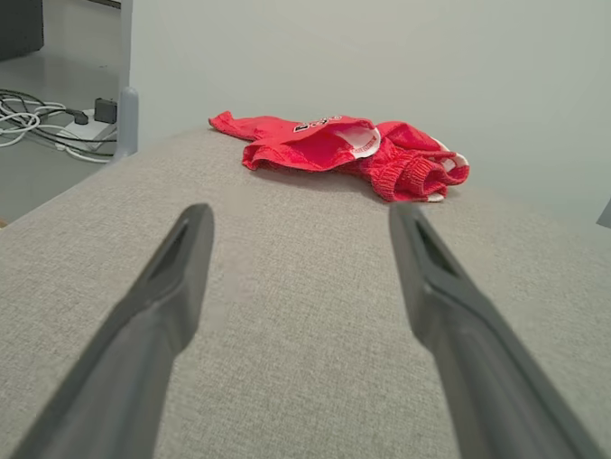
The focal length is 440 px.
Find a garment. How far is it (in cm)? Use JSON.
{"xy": [388, 154], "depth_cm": 44.5}
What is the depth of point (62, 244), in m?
0.311
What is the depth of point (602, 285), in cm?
37.4
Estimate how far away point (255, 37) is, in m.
0.868
